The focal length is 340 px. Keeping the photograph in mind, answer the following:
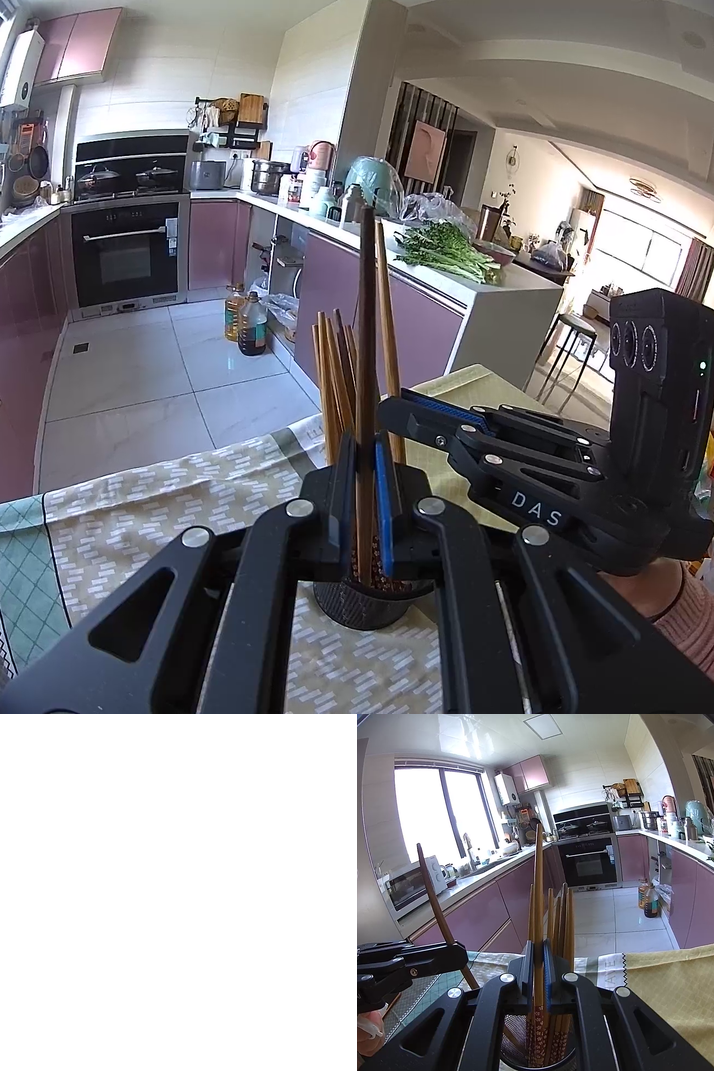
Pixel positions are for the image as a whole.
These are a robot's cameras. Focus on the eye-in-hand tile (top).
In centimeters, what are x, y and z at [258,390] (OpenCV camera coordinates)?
(-47.2, 15.9, 157.1)

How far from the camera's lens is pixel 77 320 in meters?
1.696

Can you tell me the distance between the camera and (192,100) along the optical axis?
178.8 cm

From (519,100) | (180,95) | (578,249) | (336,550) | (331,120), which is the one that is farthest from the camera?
(578,249)

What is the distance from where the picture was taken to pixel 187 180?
1943 mm

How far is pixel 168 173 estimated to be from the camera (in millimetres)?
1782

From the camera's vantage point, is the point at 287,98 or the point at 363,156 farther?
the point at 287,98

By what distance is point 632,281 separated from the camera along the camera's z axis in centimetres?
459.2

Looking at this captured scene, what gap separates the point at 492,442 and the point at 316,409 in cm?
143.9

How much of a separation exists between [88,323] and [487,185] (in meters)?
4.713

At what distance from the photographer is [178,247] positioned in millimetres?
1945

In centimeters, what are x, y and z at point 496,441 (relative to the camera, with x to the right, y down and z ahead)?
(6.0, 3.7, 13.4)

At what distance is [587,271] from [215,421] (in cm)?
663.3

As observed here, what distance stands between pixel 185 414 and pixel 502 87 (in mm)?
3876

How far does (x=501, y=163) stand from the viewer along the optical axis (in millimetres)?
3891

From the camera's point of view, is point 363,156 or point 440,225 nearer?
point 440,225

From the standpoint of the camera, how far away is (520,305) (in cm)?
89.9

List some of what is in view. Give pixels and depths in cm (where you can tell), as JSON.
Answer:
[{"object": "black mesh holder", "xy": [365, 605]}, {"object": "tiled floor", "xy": [139, 385], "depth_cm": 139.8}, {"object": "dark brown chopstick", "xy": [365, 341], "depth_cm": 12.3}]
